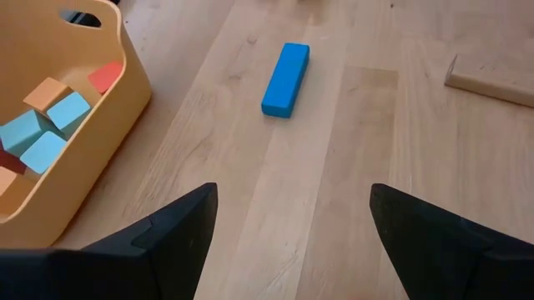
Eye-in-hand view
Ignoring sideways offset, the blue bar is ahead of the fingertips along the tool axis by 6.2 inches.
